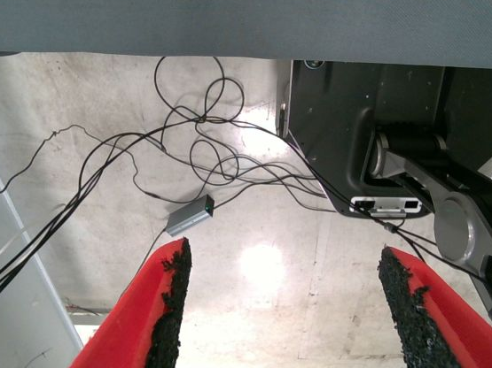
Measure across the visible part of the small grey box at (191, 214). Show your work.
Actual size ≈ 22.6 cm
Opposite edges: (165, 229), (214, 202)
Size in the image = √((214 − 165)² + (229 − 202)²) = 56 px
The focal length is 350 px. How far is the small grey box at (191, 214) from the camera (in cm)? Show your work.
Depth = focal length × actual size / size in the image = 350 × 22.6 / 56 = 141.3 cm
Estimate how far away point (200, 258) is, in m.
1.641
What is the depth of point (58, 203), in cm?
142.3
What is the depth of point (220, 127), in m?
1.228
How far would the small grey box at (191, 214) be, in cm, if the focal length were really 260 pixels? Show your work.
Depth = focal length × actual size / size in the image = 260 × 22.6 / 56 = 104.9 cm
